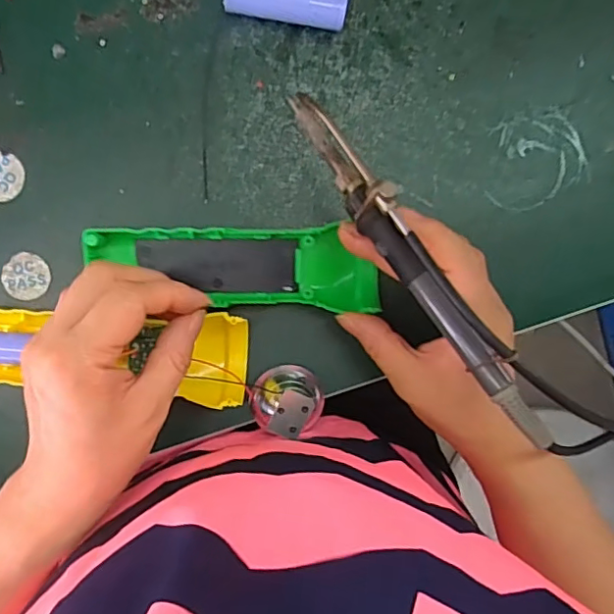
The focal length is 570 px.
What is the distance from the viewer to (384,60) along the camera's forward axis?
0.347 m

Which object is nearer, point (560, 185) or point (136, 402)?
point (136, 402)

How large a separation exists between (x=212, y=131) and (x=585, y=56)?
0.222 m

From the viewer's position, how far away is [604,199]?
364 millimetres

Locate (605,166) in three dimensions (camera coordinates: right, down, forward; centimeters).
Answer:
(17.5, -8.1, 36.1)

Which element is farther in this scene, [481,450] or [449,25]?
[449,25]

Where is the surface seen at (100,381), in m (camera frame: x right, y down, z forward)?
(-0.084, 0.030, 0.224)

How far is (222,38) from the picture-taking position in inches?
13.23

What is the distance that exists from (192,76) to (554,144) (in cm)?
21.4

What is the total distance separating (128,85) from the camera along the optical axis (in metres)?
0.332

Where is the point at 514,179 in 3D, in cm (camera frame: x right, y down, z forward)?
(12.1, -7.3, 35.5)

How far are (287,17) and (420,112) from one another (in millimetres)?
90

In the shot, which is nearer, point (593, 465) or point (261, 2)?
point (261, 2)

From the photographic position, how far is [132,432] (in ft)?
0.783

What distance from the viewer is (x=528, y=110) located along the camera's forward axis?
358 millimetres

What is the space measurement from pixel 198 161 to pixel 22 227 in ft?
0.353

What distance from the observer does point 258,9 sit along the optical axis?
328 millimetres

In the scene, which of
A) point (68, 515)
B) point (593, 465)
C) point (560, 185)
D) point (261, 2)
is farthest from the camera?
point (593, 465)

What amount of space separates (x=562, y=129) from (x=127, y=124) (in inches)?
9.96

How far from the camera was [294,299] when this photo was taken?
321mm

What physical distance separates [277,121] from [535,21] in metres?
0.159

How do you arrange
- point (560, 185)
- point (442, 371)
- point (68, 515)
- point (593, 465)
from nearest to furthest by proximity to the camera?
1. point (68, 515)
2. point (442, 371)
3. point (560, 185)
4. point (593, 465)

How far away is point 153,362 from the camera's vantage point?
252 mm
